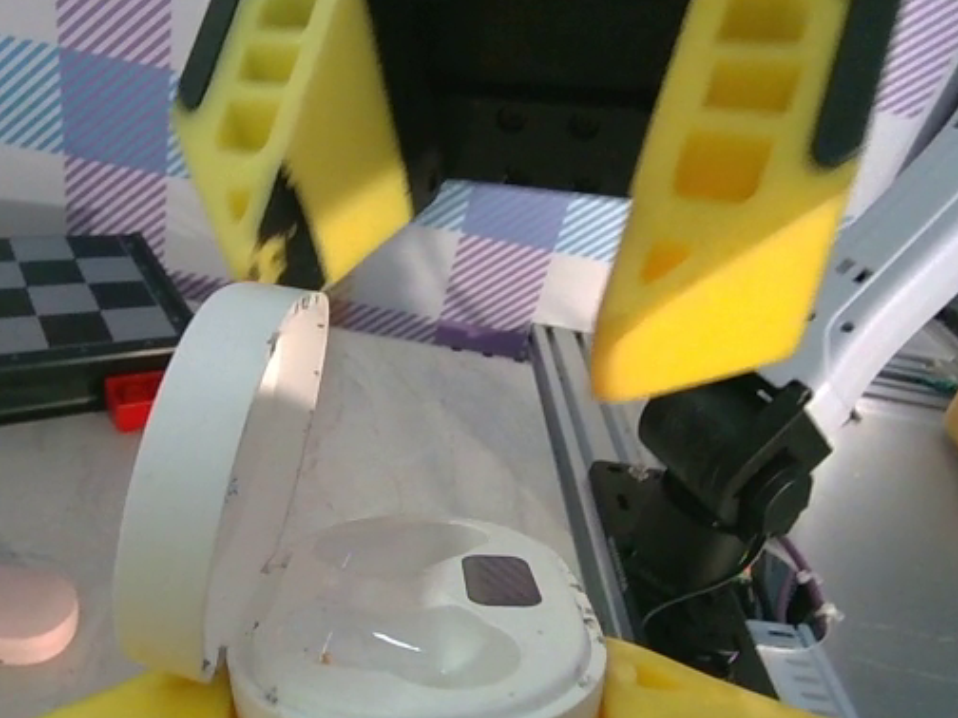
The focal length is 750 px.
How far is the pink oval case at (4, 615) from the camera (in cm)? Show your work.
True size: about 4.5 cm
Opposite edges: (4, 565), (4, 663)
Size in the image = 663 - 565 = 98 px
Depth = focal length * true size / size in the image = 750 * 4.5 / 98 = 34.4 cm
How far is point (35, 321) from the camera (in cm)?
48.2
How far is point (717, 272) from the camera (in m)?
0.089
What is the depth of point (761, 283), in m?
0.093
